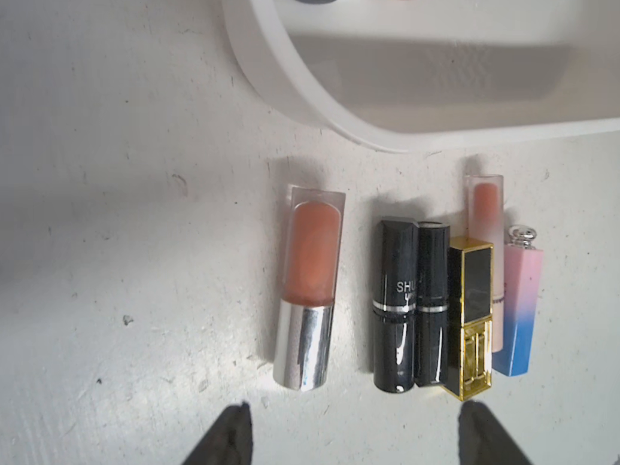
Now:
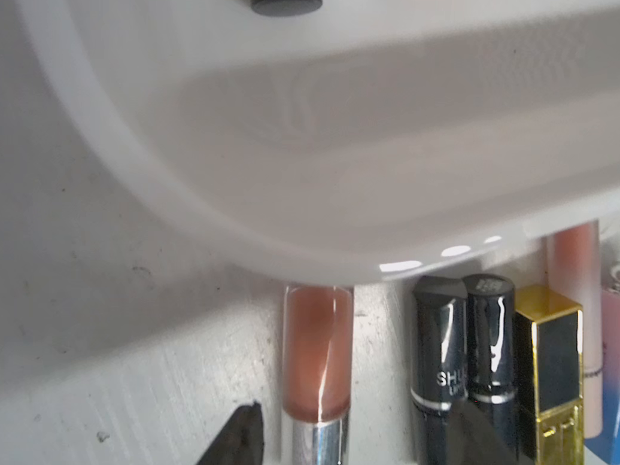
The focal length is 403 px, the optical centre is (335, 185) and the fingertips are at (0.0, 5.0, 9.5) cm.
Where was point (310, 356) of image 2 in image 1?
[309, 256]
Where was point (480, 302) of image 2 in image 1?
[426, 232]
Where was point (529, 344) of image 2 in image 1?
[458, 269]
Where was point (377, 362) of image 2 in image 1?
[348, 282]
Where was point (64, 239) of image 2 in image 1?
[121, 142]
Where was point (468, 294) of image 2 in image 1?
[419, 226]
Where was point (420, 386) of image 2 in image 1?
[382, 296]
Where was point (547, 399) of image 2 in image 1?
[469, 312]
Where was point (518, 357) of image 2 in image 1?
[449, 280]
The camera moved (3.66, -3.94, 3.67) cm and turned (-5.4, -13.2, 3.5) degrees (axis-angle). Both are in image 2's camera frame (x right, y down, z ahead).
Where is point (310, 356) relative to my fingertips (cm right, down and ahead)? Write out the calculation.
Match in image 1: (309, 256)
Lens distortion: small
With the camera's turn undone = (309, 256) rotated by (5.4, 13.2, -3.5) degrees = (406, 216)
Disparity in y = 216 - 356 = -140 px
Pixels from centre = 216 - 185 = 31 px
Depth = (focal length * move down - pixels from centre * move ahead) / disparity = (403 * (-3.94) - 31 * 3.67) / (-140) = (-1587.82 - 113.77) / (-140) = -1701.59 / (-140) = 12.2 cm
Right of the camera ≈ -0.8 cm
Down from the camera ≈ 4.8 cm
Offset = (right, down, depth) - fingertips = (-0.8, 4.8, 12.2) - (0.0, 5.0, 9.5) = (-0.8, -0.2, 2.7) cm
Would closing now pinch that exact spot? no
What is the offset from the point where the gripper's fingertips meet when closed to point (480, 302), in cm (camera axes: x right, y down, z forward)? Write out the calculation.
Match in image 1: (426, 232)
Lens distortion: small
With the camera's turn undone = (426, 232) rotated by (5.4, 13.2, -3.5) degrees = (532, 187)
Disparity in y = 187 - 302 = -115 px
Pixels from centre = 187 - 185 = 2 px
Depth = (focal length * move down - pixels from centre * move ahead) / disparity = (403 * (-3.94) - 2 * 3.67) / (-115) = (-1587.82 - 7.34) / (-115) = -1595.16 / (-115) = 13.9 cm
Right of the camera ≈ 4.9 cm
Down from the camera ≈ 3.7 cm
Offset = (right, down, depth) - fingertips = (4.9, 3.7, 13.9) - (0.0, 5.0, 9.5) = (4.9, -1.3, 4.4) cm
Would closing now pinch that exact spot? no
